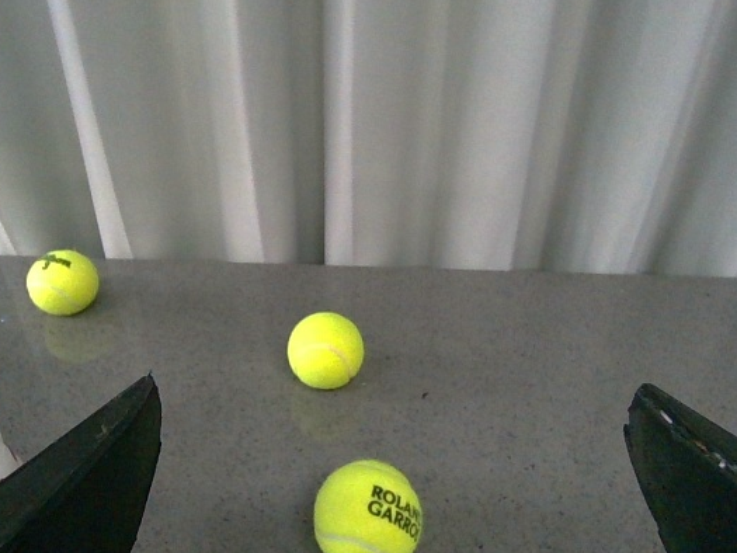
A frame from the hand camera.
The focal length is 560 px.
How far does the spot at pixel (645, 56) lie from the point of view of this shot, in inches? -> 22.8
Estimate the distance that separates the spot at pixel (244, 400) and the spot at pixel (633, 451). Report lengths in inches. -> 16.6
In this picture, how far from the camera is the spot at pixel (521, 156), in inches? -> 24.5
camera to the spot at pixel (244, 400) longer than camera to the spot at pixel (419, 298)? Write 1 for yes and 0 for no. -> 0
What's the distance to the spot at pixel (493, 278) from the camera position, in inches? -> 27.0
